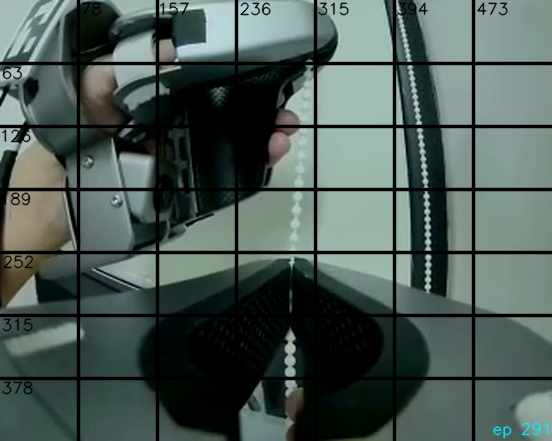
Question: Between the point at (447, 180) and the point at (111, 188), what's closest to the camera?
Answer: the point at (111, 188)

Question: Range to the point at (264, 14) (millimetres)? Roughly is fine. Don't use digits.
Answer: seventy-four millimetres

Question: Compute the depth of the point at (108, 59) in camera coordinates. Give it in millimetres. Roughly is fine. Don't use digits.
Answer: seventy-seven millimetres

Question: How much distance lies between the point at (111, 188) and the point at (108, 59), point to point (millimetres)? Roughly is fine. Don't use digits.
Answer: fifty-six millimetres

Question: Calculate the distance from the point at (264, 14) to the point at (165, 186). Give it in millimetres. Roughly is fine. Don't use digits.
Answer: eighty-six millimetres

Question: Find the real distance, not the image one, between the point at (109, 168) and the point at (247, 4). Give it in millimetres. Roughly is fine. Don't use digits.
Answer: eighty-nine millimetres

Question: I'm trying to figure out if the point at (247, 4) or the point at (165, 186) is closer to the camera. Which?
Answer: the point at (247, 4)

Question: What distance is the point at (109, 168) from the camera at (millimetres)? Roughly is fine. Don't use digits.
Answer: eighty-five millimetres

